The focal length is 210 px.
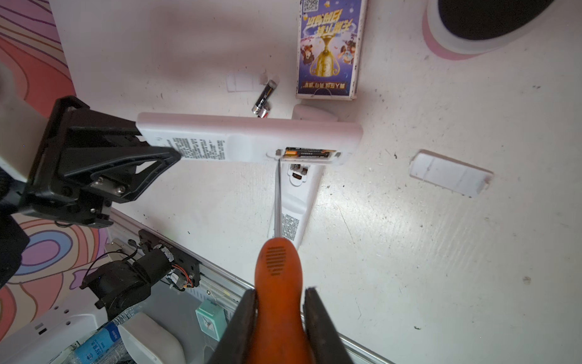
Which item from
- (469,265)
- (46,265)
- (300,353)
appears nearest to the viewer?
(300,353)

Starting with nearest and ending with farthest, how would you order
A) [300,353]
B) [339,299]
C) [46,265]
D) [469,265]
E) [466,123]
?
[300,353] → [466,123] → [469,265] → [339,299] → [46,265]

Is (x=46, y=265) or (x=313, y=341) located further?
(x=46, y=265)

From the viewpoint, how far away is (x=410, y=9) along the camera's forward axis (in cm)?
17.8

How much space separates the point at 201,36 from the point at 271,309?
1.020 feet

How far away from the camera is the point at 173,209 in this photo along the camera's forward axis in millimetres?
426

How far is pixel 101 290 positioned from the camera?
1.171ft

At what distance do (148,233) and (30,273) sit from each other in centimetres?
32.0

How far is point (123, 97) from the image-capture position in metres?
0.379

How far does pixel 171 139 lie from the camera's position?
16.2 cm

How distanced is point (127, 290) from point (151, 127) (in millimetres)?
379

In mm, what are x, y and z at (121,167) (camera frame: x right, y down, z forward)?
(-139, -12, 166)

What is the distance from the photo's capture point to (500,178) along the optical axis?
0.189 meters

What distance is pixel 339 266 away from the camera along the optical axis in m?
0.291

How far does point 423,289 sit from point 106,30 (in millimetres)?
595

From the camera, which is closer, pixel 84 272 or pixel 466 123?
pixel 466 123

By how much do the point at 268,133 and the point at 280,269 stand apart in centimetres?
10.5

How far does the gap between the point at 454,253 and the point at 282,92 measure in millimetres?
243

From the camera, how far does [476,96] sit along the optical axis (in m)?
0.178

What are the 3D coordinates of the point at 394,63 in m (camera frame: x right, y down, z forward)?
(0.092, -0.100, 0.194)

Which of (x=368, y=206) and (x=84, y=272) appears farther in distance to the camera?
(x=84, y=272)

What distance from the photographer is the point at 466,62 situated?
174 millimetres

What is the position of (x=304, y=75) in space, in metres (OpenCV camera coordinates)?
(0.013, -0.099, 0.211)
